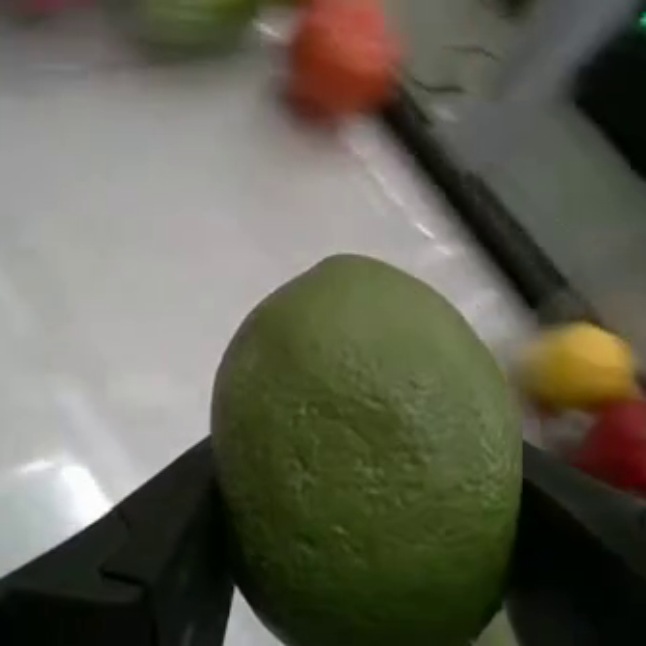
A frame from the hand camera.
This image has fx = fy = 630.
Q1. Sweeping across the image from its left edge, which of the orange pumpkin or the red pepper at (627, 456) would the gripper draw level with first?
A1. the orange pumpkin

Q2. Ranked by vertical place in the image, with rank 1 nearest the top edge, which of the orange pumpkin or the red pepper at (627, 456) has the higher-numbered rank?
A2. the red pepper

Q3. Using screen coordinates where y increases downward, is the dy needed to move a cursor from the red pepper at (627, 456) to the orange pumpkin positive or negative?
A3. negative

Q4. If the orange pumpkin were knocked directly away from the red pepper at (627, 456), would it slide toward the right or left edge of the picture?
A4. left

